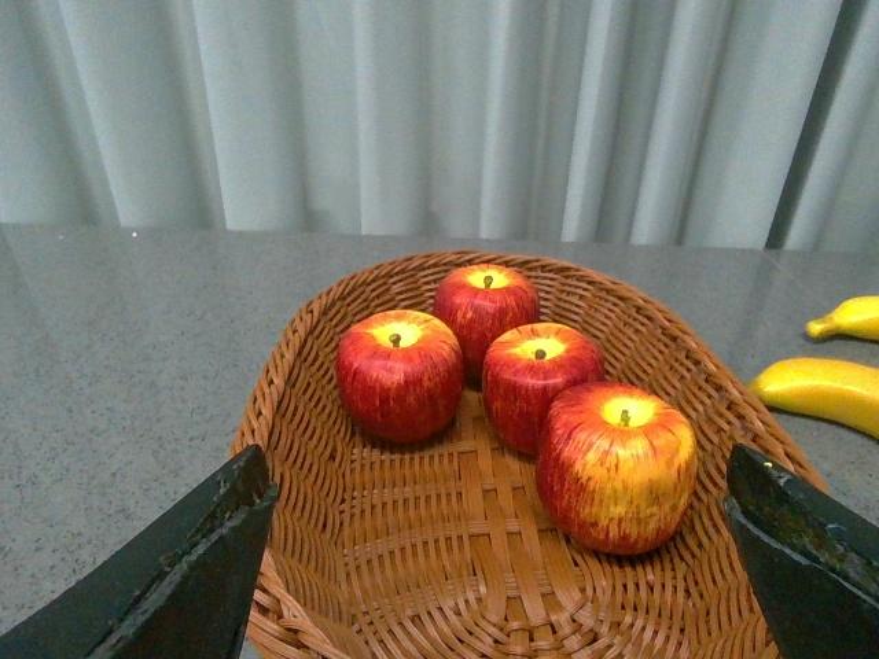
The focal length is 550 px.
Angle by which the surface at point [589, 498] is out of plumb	8°
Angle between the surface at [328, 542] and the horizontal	57°
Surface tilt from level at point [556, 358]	10°
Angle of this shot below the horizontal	29°
